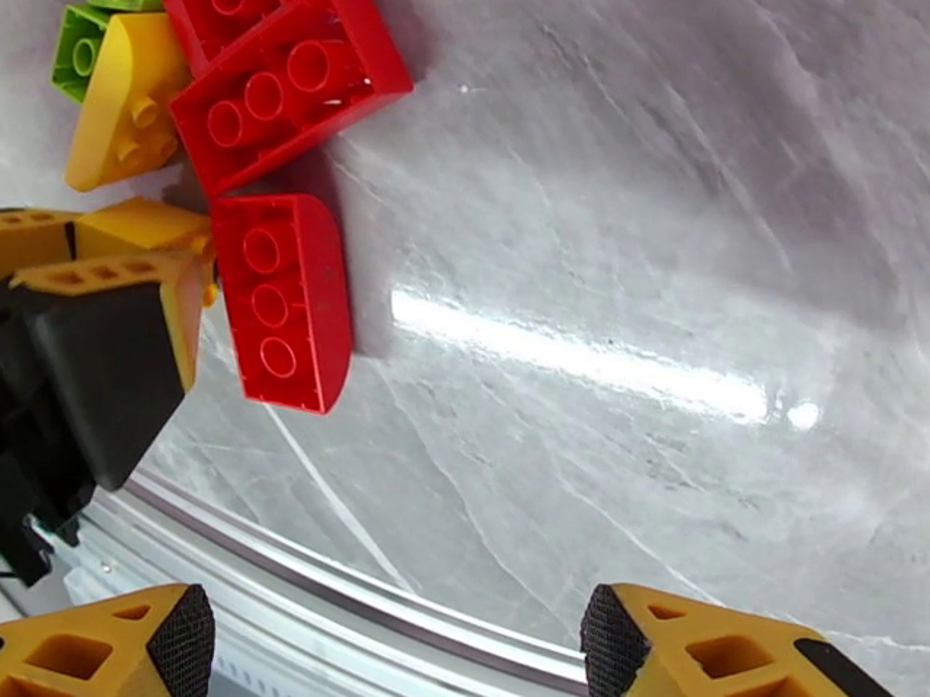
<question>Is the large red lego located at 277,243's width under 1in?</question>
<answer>No</answer>
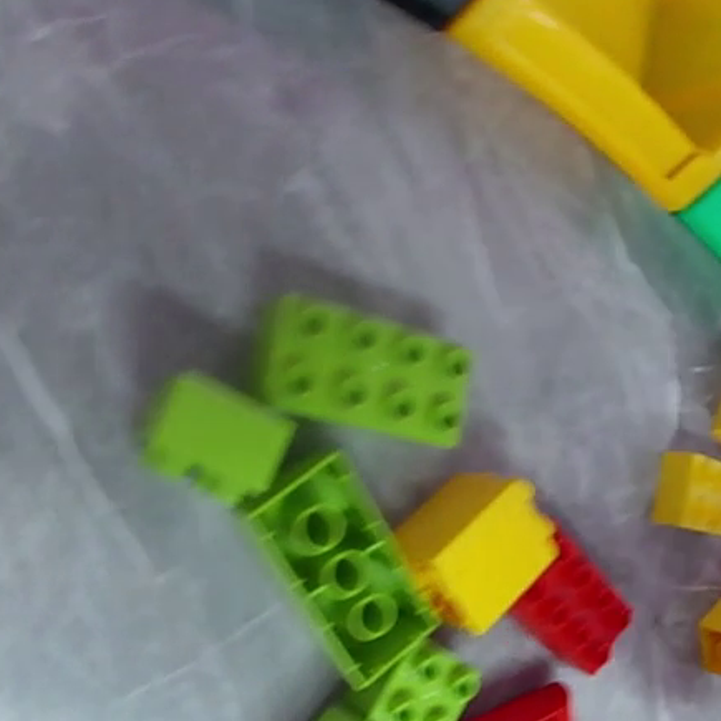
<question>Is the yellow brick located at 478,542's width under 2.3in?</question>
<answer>Yes</answer>
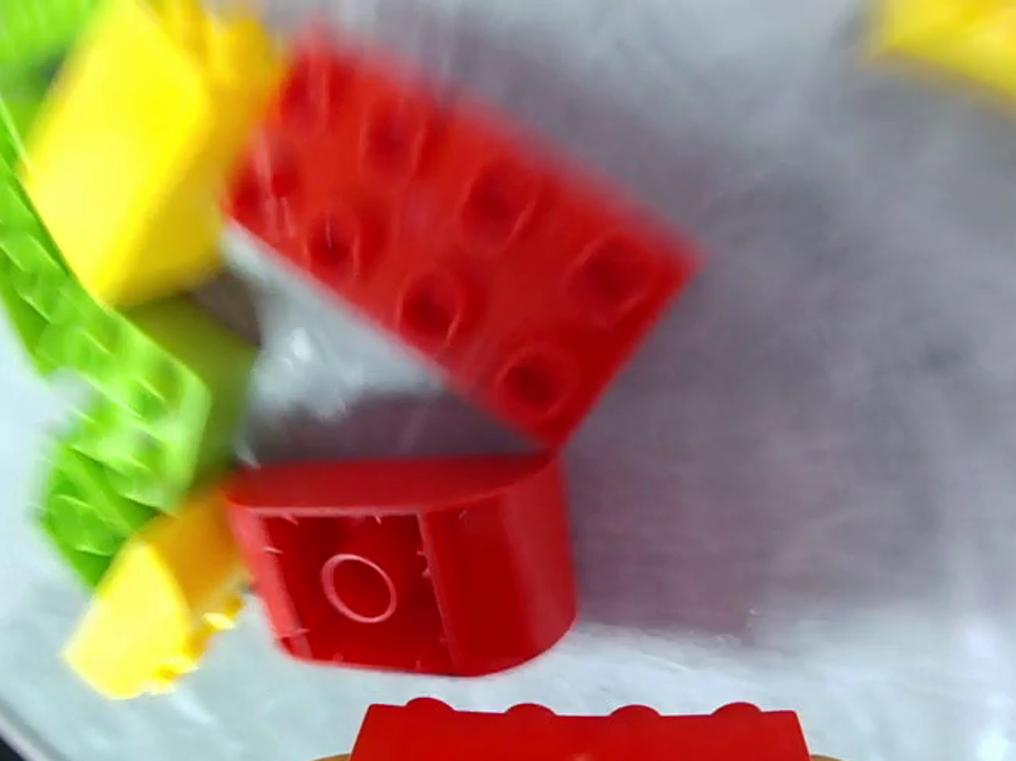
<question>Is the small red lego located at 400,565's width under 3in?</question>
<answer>Yes</answer>
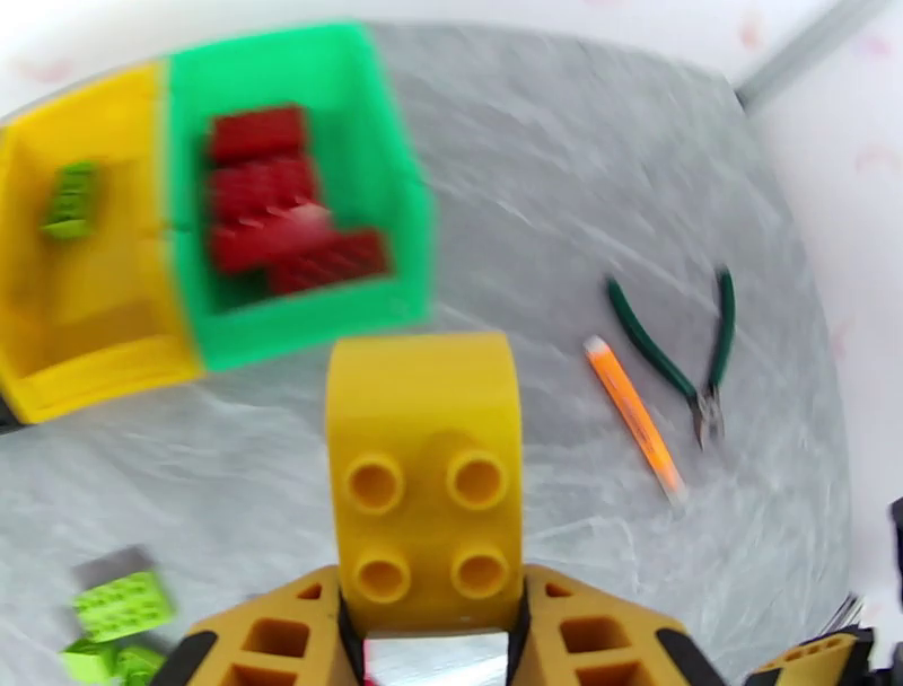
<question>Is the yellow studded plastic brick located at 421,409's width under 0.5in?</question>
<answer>No</answer>
